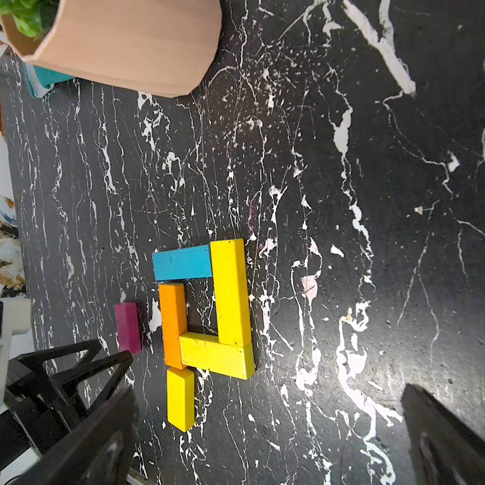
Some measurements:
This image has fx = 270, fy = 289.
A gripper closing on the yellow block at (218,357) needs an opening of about three centimetres.
